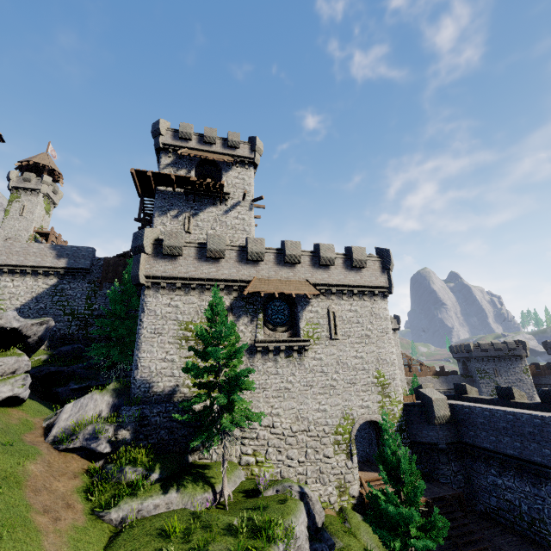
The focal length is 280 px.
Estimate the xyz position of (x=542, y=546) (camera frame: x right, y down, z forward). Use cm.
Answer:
(1505, 1524, 1551)

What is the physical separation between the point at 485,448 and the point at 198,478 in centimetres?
1862

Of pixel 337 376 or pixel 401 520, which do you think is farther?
pixel 337 376

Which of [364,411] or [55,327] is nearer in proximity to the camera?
[364,411]

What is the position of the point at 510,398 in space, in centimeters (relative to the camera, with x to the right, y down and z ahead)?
(1798, 937, 2103)

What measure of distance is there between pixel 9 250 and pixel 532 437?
4603 centimetres

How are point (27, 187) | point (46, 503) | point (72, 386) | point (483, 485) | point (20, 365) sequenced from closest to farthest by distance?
point (46, 503)
point (20, 365)
point (483, 485)
point (72, 386)
point (27, 187)

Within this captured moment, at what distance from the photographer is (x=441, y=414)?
65.7 feet

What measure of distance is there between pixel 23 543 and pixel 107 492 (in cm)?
373

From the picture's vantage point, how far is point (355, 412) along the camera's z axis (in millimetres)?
20234

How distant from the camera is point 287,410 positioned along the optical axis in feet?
62.4

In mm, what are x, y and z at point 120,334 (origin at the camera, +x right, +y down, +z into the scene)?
(-13211, 5014, 23422)

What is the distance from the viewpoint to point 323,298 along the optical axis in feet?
72.8

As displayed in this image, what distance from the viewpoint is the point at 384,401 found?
21078 millimetres

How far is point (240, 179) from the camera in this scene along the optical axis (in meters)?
30.2

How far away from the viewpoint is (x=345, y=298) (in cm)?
2278

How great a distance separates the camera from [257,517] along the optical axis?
11.6 metres

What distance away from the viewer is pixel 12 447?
12625 mm

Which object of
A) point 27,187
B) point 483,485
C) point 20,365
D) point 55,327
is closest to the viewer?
point 20,365

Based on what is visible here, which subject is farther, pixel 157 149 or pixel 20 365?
pixel 157 149

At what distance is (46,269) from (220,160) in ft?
71.1

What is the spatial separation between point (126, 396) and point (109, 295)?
36.1ft

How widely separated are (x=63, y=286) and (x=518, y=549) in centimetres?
4125
